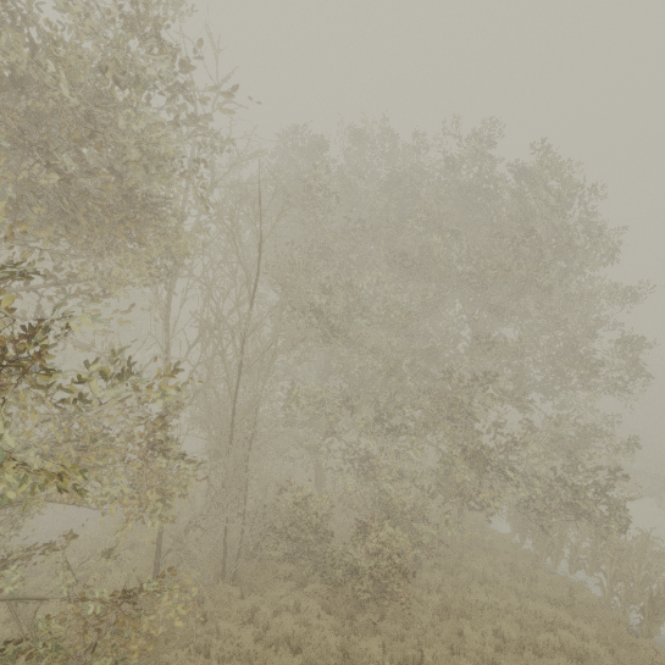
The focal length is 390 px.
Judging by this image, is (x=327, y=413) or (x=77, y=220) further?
(x=327, y=413)

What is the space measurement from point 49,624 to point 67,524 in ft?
31.7

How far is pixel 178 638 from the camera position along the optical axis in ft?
26.9

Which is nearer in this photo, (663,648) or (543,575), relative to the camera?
(663,648)

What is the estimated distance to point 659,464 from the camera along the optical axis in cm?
2994

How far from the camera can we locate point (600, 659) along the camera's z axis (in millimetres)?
8803

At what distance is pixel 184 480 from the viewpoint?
7.47m

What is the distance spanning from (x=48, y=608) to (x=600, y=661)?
42.6 ft

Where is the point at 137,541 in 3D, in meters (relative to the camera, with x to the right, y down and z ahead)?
(-6.32, 6.82, 12.84)

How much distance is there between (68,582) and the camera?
23.0ft

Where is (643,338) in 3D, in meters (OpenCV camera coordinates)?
(10.71, 0.22, 12.84)

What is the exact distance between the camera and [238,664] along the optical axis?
7978 mm

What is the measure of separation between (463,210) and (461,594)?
40.3 feet

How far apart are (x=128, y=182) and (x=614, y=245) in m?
12.8

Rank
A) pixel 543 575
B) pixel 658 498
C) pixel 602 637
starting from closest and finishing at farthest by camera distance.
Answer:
pixel 602 637 < pixel 543 575 < pixel 658 498

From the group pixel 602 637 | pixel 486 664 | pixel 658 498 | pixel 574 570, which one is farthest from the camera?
pixel 658 498

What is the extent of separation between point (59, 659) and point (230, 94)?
31.4 feet

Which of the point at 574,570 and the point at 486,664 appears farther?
the point at 574,570

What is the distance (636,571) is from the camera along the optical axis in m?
12.2

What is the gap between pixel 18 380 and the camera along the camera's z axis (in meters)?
3.60

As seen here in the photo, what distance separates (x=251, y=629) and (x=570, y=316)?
47.3ft

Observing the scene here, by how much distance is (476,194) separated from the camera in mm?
12630

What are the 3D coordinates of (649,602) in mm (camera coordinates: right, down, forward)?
(8967, 7607, 10240)
